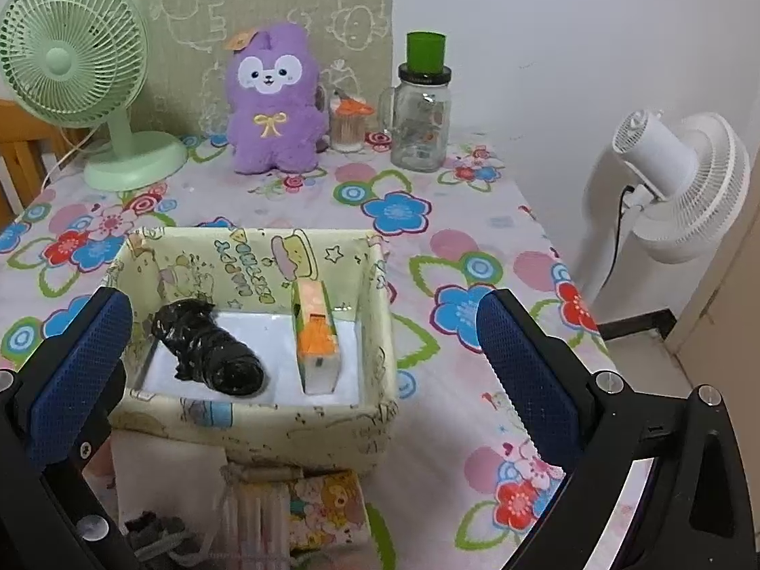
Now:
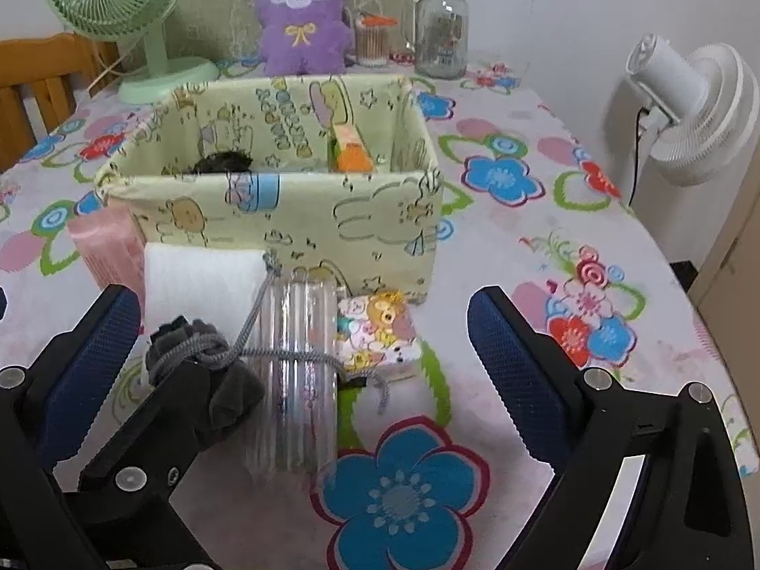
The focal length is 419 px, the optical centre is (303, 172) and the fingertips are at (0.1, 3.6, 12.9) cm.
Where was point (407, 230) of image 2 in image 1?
[360, 441]
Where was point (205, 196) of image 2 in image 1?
[162, 414]
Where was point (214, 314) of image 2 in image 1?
[180, 505]
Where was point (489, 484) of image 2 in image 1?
out of view
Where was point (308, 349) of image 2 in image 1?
[265, 550]
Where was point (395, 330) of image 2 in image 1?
[346, 513]
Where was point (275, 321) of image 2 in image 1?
[236, 526]
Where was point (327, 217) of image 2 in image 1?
[281, 437]
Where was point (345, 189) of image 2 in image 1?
[297, 422]
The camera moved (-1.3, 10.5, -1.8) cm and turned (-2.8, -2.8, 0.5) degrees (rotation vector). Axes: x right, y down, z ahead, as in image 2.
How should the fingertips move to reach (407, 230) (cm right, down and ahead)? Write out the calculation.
In image 1: (360, 441)
Lens distortion: too large to triangulate
Depth: about 21.4 cm
Right of the camera: about 5.5 cm
Down from the camera: about 3.0 cm
Offset = (right, down, depth) - fingertips = (5.5, 3.0, 21.4) - (0.1, 3.6, 12.9) = (5.4, -0.6, 8.5) cm
Would the fingertips close on that exact spot? no
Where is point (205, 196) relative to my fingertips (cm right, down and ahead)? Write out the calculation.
In image 1: (162, 414)
Lens distortion: too large to triangulate
Depth: about 21.0 cm
Right of the camera = (x - centre x) * depth / focal length = (205 - 303) * 21.0 / 419 = -4.9 cm
Down from the camera = (y - centre y) * depth / focal length = (196 - 172) * 21.0 / 419 = 1.2 cm
Offset = (right, down, depth) - fingertips = (-4.9, 1.2, 21.0) - (0.1, 3.6, 12.9) = (-5.0, -2.4, 8.1) cm
Would the fingertips close on that exact spot? no
